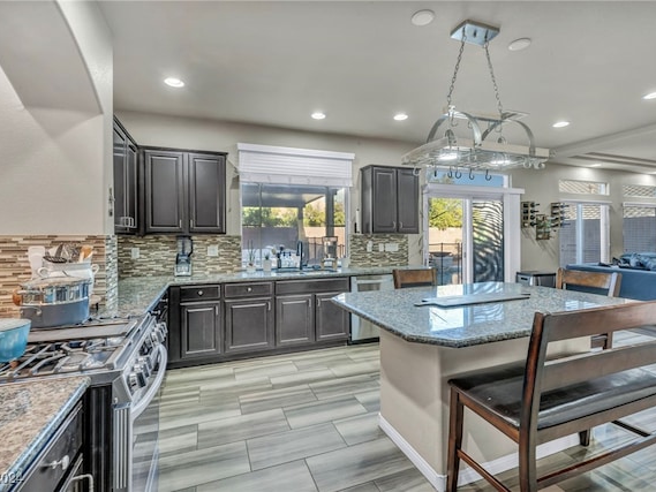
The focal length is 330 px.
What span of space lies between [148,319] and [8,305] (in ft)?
2.70

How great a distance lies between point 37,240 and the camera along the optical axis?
2.05 m

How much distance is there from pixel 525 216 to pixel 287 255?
15.1ft

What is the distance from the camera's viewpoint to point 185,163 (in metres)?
3.67

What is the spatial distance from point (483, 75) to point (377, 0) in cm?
152

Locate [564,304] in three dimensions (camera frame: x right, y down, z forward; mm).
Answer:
(1387, 345, 1957)

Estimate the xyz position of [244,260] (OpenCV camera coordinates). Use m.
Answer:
(-1.07, 0.19, 4.29)

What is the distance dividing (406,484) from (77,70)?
294 cm

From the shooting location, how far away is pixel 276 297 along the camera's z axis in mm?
3729

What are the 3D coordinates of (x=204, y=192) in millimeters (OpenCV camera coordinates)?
(-1403, -603, 3785)

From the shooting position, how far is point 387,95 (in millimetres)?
3480

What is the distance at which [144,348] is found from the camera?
1605 mm

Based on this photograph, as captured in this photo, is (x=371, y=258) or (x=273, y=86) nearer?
(x=273, y=86)

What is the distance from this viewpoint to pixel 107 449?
43.4 inches

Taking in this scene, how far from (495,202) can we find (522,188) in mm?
712

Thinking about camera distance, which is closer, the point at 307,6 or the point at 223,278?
the point at 307,6

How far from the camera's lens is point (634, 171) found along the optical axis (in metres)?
7.39

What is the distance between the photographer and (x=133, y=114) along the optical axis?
3.81 m

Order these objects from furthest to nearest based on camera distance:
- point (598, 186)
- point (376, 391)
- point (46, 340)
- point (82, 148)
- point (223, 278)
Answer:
point (598, 186)
point (223, 278)
point (376, 391)
point (82, 148)
point (46, 340)

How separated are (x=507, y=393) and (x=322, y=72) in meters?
2.81

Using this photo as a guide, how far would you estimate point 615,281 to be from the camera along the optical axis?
7.81 ft

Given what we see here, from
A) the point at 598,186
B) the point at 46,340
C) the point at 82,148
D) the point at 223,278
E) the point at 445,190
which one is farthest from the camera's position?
the point at 598,186

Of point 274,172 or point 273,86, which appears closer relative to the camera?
point 273,86
